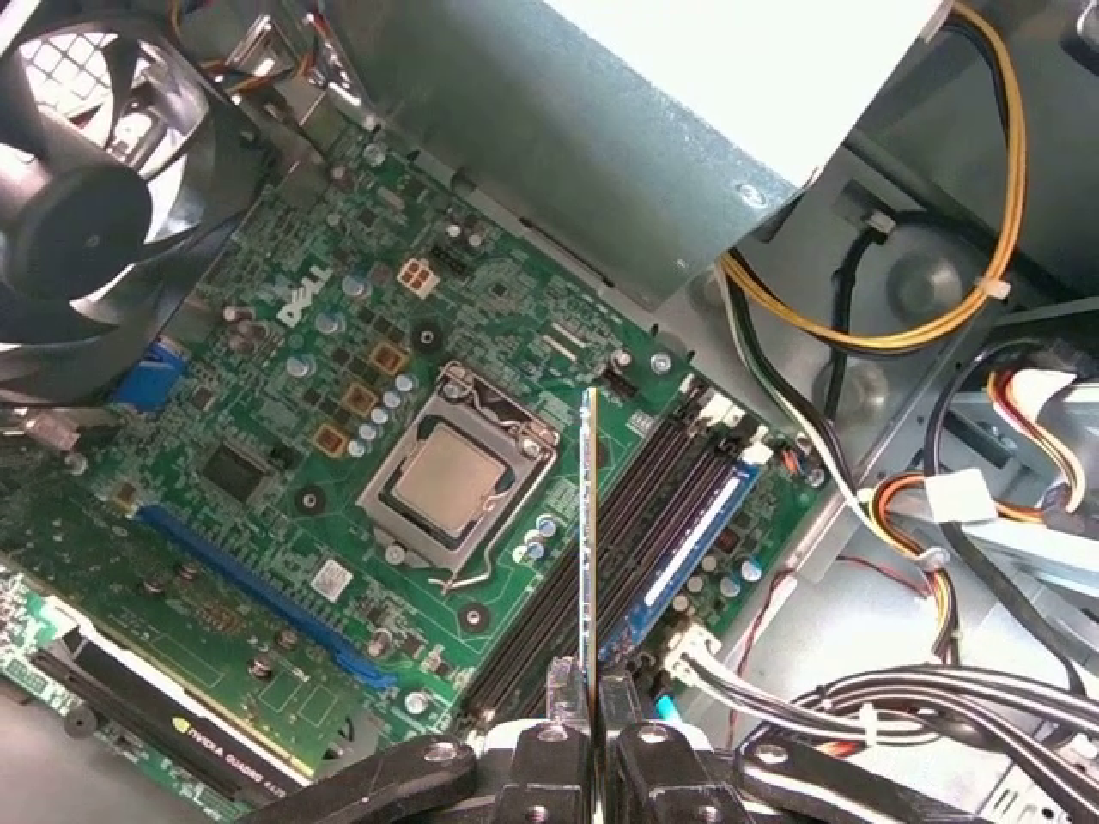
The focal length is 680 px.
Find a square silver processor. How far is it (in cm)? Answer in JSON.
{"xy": [474, 454], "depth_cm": 25.1}
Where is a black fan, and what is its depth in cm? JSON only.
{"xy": [112, 224], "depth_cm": 15.8}
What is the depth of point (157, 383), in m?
0.244
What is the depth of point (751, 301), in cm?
26.8
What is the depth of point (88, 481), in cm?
25.2
